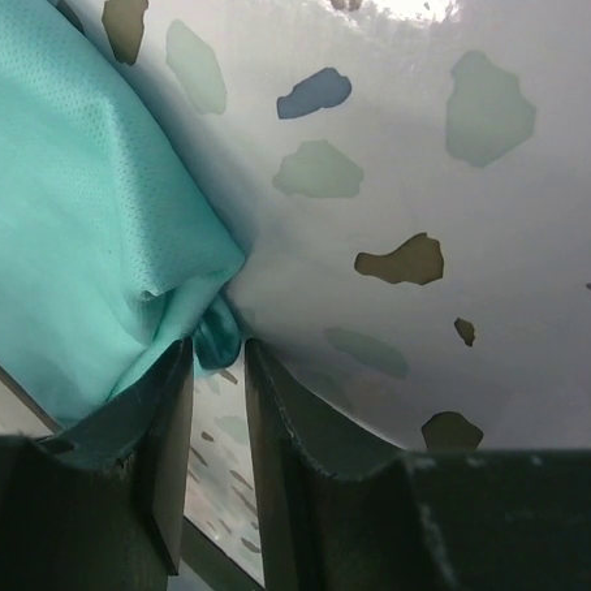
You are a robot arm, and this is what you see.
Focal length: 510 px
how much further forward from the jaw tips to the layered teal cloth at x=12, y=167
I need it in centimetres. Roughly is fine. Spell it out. Four centimetres
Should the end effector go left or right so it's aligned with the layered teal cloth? Left
